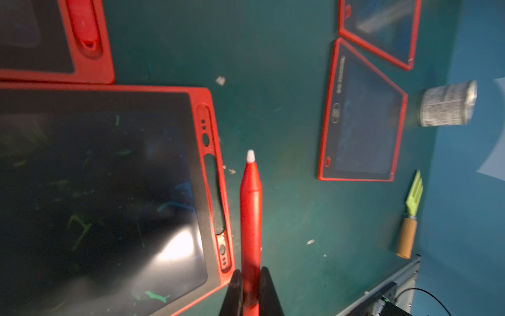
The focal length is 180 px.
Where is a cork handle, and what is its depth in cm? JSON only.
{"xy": [409, 226], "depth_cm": 36.1}
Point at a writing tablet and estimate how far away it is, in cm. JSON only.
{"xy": [365, 101], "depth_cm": 23.0}
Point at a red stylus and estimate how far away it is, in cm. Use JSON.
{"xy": [251, 191], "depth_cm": 7.6}
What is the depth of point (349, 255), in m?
0.27
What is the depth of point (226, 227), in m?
0.14
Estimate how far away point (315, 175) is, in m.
0.20
